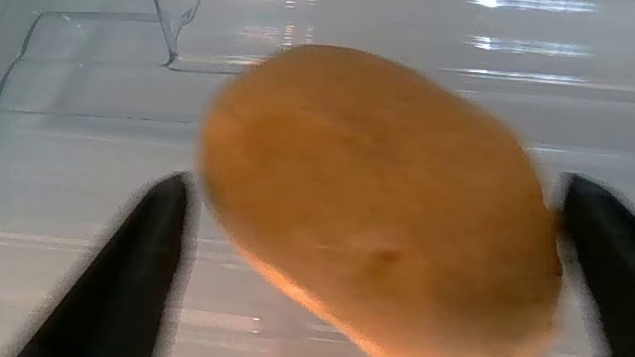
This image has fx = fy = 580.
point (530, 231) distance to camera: 4.4 inches
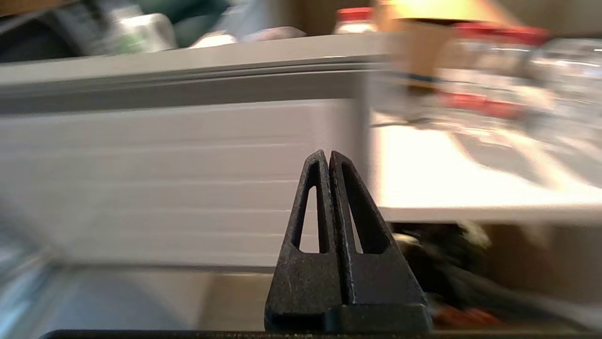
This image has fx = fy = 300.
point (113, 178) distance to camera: 14.1 inches
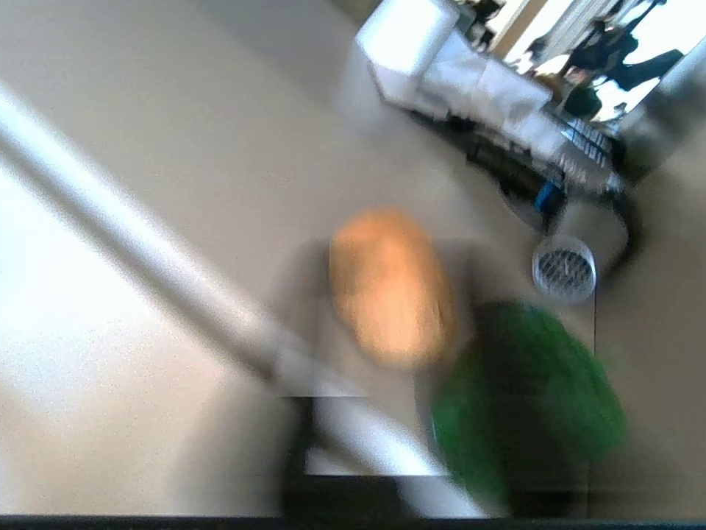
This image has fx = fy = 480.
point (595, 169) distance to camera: 20.4 inches
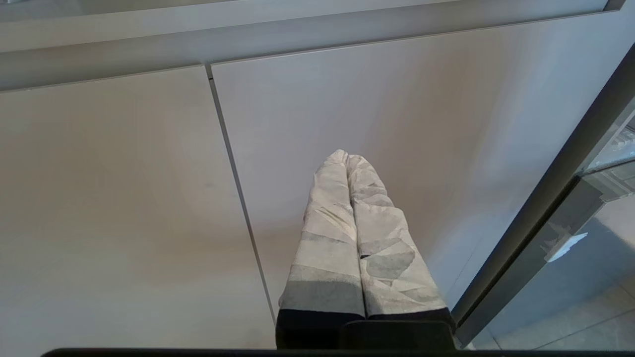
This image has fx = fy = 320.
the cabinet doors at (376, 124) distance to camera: 15.2 inches
